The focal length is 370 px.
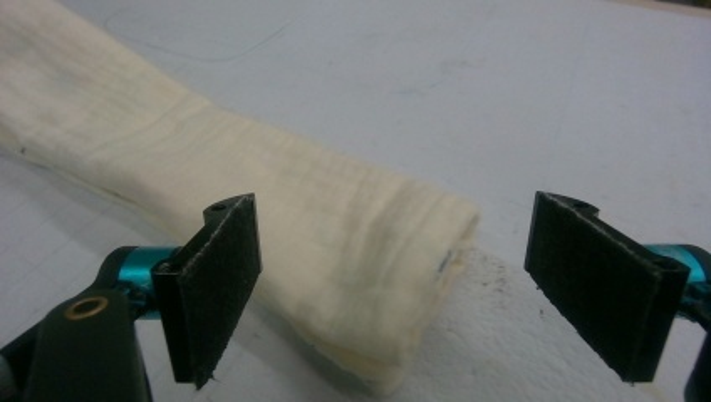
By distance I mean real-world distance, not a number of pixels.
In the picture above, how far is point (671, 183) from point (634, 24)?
0.174m

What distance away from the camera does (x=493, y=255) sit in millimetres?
151

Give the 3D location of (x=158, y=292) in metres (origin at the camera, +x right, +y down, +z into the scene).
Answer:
(-0.034, 0.016, 0.063)

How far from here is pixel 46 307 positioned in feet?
0.452

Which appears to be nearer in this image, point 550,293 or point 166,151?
point 550,293

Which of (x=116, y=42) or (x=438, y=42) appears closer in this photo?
(x=116, y=42)

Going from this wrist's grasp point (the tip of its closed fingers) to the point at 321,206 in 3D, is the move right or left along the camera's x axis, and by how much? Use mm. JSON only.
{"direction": "left", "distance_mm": 22}

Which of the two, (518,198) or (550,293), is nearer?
(550,293)

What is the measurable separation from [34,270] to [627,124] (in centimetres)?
29.8

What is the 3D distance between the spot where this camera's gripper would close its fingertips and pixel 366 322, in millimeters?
30

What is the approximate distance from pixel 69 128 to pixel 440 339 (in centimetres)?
19.3

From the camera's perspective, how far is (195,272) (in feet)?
0.220

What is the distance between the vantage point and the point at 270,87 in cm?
23.0

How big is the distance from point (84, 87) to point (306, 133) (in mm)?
115

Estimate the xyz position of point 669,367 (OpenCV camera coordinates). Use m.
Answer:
(0.106, 0.057, 0.122)

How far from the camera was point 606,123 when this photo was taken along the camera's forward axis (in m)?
0.203

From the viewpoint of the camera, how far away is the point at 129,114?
0.179 m

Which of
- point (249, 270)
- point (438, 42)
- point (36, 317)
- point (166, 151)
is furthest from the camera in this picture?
point (438, 42)

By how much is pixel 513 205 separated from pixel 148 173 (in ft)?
0.525

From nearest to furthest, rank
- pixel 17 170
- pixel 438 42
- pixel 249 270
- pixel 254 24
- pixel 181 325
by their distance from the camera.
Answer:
pixel 181 325
pixel 249 270
pixel 17 170
pixel 438 42
pixel 254 24

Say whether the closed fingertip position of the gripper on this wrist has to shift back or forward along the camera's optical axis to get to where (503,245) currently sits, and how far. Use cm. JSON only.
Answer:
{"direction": "forward", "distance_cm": 4.1}

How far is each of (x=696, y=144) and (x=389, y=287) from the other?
0.196m

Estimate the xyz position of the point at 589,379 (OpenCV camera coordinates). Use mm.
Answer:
(78, 60, 120)

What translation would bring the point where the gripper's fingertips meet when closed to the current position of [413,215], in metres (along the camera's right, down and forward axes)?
(0.012, -0.001, 0.016)

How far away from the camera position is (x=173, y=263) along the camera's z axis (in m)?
0.066

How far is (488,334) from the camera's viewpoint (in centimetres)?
13.0

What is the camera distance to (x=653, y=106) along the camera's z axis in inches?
8.36
